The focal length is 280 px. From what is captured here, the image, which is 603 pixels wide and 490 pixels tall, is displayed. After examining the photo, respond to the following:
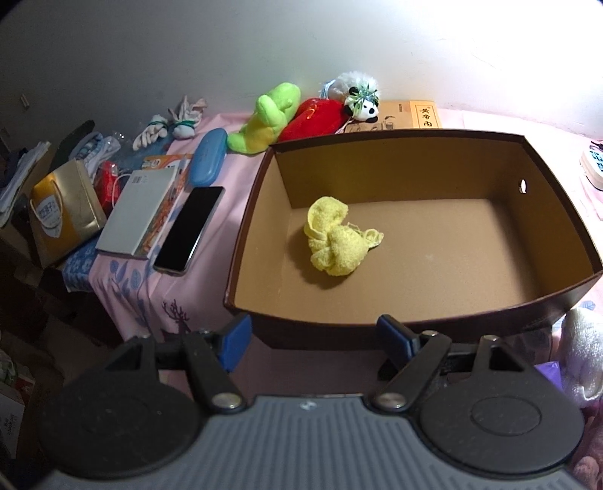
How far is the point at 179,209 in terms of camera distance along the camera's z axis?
476 mm

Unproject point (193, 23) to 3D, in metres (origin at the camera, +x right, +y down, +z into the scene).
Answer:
(-0.274, -0.527, 0.445)

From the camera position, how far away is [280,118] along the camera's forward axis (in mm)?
475

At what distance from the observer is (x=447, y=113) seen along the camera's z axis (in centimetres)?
49.2

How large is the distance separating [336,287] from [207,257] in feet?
0.654

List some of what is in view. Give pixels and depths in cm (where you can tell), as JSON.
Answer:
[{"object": "phone", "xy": [189, 230], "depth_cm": 42.7}, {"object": "gold bag", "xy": [64, 211]}, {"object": "brown cardboard box", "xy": [415, 158], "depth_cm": 31.5}, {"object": "small panda", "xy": [362, 106], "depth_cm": 47.0}, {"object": "notebook", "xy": [140, 215], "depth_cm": 48.8}, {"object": "red plush", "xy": [317, 119], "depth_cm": 46.6}]

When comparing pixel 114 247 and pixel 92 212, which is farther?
pixel 92 212

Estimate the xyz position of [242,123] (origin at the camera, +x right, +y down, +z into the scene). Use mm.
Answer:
(-171, -313, 629)

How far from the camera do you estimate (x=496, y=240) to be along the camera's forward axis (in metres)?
0.304

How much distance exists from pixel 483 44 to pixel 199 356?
64.0cm

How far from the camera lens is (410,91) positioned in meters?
0.504

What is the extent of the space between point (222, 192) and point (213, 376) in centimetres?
42.9

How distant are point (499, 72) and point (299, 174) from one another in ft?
1.597

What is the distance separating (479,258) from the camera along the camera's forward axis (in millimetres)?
295

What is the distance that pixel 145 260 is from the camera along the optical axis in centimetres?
43.6

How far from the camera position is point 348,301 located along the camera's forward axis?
0.988ft

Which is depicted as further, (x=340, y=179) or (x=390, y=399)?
(x=340, y=179)
